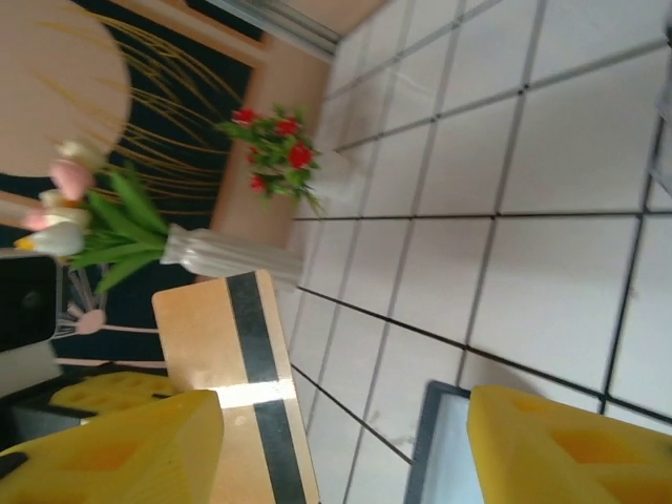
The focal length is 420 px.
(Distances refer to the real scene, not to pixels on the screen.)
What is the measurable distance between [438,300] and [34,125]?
1.940 ft

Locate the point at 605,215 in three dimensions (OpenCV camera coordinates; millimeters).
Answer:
(156, -24, 238)

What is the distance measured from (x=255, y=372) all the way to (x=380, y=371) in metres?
0.252

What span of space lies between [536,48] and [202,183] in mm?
520

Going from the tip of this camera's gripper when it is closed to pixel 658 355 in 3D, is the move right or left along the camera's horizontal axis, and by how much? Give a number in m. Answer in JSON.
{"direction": "right", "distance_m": 0.155}

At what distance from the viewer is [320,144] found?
648 millimetres

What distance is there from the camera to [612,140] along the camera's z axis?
0.245 m

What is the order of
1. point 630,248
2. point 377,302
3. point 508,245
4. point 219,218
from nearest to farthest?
1. point 630,248
2. point 508,245
3. point 377,302
4. point 219,218

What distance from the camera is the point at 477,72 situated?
364mm

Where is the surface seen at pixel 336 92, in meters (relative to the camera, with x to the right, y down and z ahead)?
(0.001, -0.253, 0.641)

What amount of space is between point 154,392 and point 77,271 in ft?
1.722

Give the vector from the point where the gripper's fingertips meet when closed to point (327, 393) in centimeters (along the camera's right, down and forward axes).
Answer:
(-1.2, 11.8, 36.9)

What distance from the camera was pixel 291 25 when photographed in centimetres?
69.9

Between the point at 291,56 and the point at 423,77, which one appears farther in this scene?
the point at 291,56

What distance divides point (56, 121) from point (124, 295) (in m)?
0.265

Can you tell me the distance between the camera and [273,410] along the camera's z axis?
149mm

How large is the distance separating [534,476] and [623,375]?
191mm

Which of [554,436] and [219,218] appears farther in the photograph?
[219,218]

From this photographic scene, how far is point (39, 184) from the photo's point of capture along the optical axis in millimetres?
574

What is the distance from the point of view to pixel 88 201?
0.468 metres

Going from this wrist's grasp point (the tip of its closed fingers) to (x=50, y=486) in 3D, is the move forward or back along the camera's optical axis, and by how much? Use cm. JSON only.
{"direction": "back", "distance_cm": 3.6}

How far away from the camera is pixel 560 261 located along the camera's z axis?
25.6 cm

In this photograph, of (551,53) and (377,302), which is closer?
(551,53)

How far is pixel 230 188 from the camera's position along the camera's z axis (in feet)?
2.283

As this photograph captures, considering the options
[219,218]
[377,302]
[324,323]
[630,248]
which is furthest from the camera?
[219,218]

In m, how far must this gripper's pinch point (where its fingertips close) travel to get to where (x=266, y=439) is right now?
0.071

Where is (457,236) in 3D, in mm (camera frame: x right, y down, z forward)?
(99, -16, 339)
